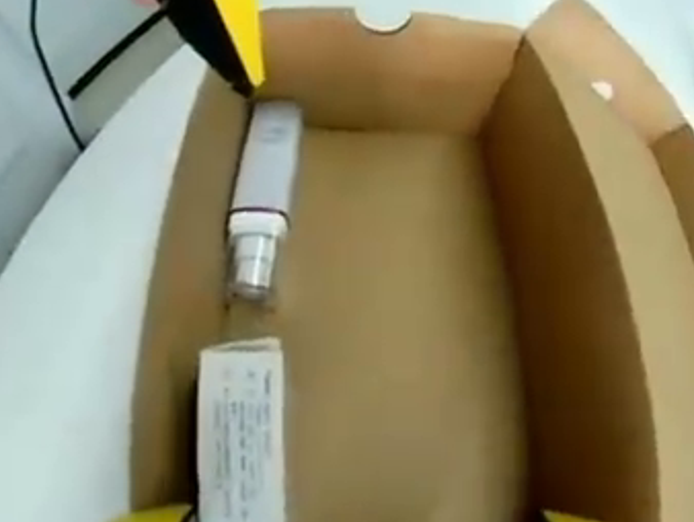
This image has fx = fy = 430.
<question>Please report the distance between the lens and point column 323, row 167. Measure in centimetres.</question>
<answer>25.0 centimetres</answer>
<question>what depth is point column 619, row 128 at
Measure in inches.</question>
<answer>8.4 inches</answer>
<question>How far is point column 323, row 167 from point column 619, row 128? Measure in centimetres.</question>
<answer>18.0 centimetres</answer>
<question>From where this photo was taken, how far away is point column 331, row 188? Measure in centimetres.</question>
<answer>24.4 centimetres</answer>
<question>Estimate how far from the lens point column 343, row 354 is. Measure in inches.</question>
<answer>7.8 inches</answer>
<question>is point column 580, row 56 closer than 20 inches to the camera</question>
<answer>Yep</answer>
